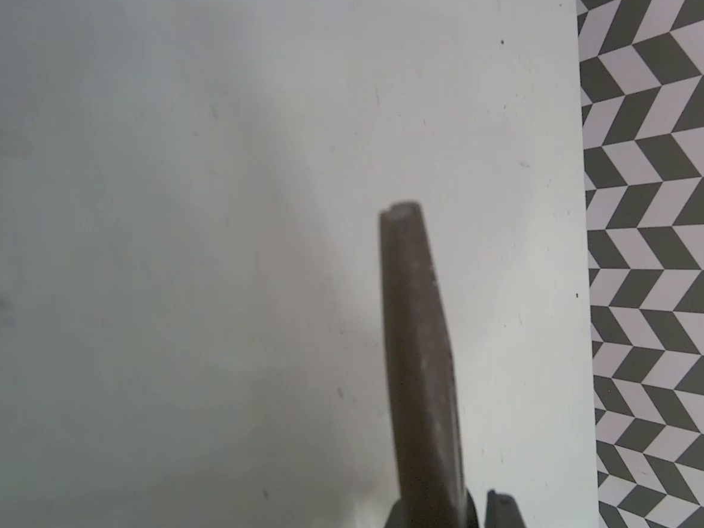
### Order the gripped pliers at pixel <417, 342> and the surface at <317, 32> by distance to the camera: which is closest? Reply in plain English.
The nearer one is the gripped pliers at pixel <417, 342>.

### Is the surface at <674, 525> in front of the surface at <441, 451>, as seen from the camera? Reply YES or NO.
NO

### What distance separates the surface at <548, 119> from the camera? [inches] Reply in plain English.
Close to 8.8 in.

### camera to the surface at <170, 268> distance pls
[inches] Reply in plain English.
It's about 3.5 in away.

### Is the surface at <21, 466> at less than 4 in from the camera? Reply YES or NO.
YES

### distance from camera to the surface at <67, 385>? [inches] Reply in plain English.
Estimated at 3.1 in.

